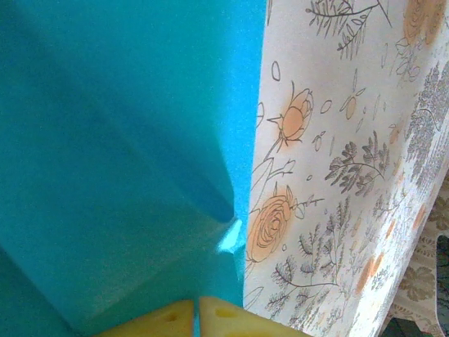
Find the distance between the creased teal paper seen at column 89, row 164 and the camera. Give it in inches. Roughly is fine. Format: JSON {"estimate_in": 2}
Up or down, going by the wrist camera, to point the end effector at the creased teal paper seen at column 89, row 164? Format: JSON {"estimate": "up"}
